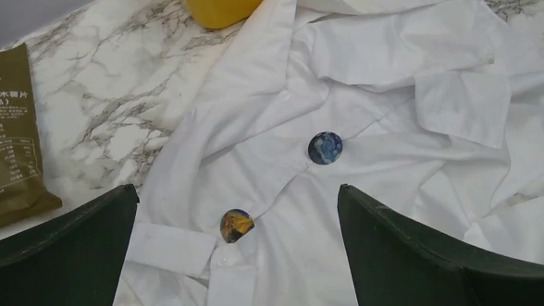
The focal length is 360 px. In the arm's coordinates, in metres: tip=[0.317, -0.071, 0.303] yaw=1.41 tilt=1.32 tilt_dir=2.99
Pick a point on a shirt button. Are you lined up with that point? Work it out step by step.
Shirt button: at (325, 149)
Where the gripper would land, going straight down: (254, 274)
Gap right in the picture ≈ 0.087 m
Gap up in the picture ≈ 0.143 m
Picture right, in the arm's axes = (cos(yaw), sin(yaw)) = (cos(1.41), sin(1.41)) = (0.160, 0.987)
Picture up, in the arm's axes = (-sin(yaw), cos(yaw)) = (-0.987, 0.160)
Move = gap right · picture right + gap up · picture up = 0.087 · (0.160, 0.987) + 0.143 · (-0.987, 0.160) = (-0.127, 0.109) m
Goal = tip + move = (0.317, -0.071) + (-0.127, 0.109) = (0.190, 0.038) m
Length of the move = √((-0.127)² + 0.109²) = 0.167 m
Lined up (within 0.02 m)? 0.167 ≥ 0.02, so no
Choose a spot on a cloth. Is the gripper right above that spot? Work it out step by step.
Cloth: at (387, 56)
Where the gripper would land, going straight down: (254, 274)
Gap right in the picture ≈ 0.184 m
Gap up in the picture ≈ 0.282 m
Picture right, in the arm's axes = (cos(yaw), sin(yaw)) = (cos(1.41), sin(1.41)) = (0.160, 0.987)
Picture up, in the arm's axes = (-sin(yaw), cos(yaw)) = (-0.987, 0.160)
Move = gap right · picture right + gap up · picture up = 0.184 · (0.160, 0.987) + 0.282 · (-0.987, 0.160) = (-0.249, 0.227) m
Goal = tip + move = (0.317, -0.071) + (-0.249, 0.227) = (0.068, 0.156) m
Length of the move = √((-0.249)² + 0.227²) = 0.337 m
Lined up (within 0.02 m)? 0.337 ≥ 0.02, so no
